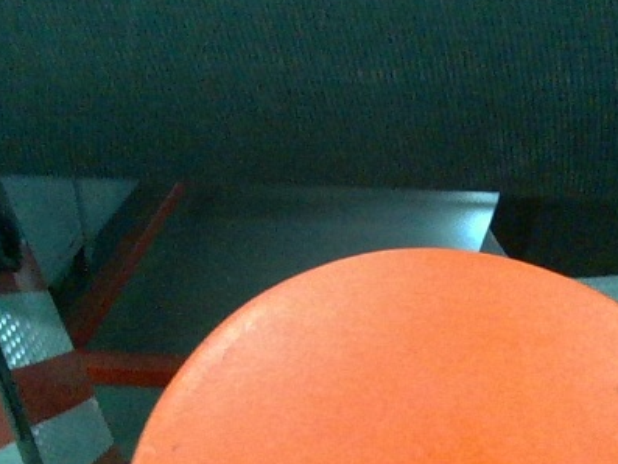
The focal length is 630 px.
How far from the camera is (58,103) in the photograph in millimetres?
164

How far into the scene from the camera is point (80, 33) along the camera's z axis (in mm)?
153

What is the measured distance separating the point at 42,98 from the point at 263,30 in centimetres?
6.0

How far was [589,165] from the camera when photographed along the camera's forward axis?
0.158 meters

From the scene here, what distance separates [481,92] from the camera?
150 millimetres

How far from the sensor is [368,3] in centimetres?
14.3

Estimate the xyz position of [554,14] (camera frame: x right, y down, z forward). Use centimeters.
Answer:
(5.4, -4.7, 14.0)

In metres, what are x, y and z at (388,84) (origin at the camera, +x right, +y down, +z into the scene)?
(0.019, -0.034, 0.152)

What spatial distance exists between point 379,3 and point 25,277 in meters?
0.536

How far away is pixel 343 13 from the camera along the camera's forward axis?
0.474 ft

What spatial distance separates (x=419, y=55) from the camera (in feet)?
0.485

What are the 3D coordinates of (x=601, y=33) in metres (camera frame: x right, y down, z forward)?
(0.065, -0.044, 0.141)

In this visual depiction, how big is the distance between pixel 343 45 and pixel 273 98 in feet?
0.070

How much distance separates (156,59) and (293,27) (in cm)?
3.4

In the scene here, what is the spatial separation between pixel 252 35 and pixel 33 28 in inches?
2.04

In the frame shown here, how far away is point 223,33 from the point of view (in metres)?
0.150

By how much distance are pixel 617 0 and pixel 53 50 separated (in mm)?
128

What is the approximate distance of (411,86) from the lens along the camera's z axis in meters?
0.151
